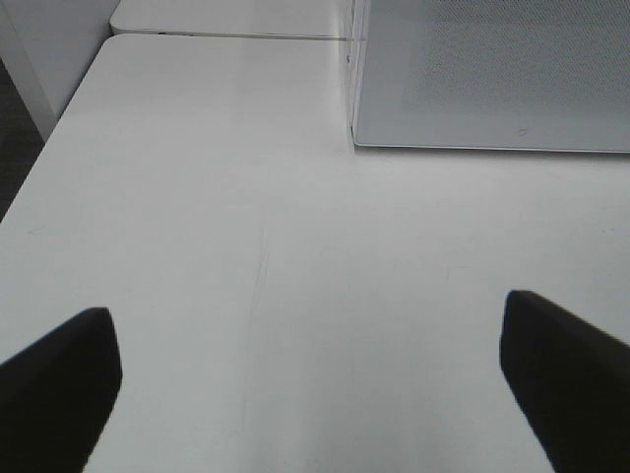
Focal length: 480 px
For this image, is the camera closer to pixel (350, 164) or not, when compared with pixel (357, 40)?
Options: No | Yes
Answer: No
For this image, determine the depth of pixel (551, 68).
Options: 99.3cm | 212.2cm | 21.8cm | 46.5cm
Answer: 46.5cm
What distance is pixel (346, 142) from the camera at?
Options: 101.4cm | 56.9cm
Answer: 56.9cm
What's the depth of pixel (132, 287) in this frame?
Options: 71.8cm | 196.1cm | 118.7cm | 43.5cm
Answer: 43.5cm
Could you check if pixel (334, 459) is closer to the camera than 18cm?
Options: Yes | No
Answer: No
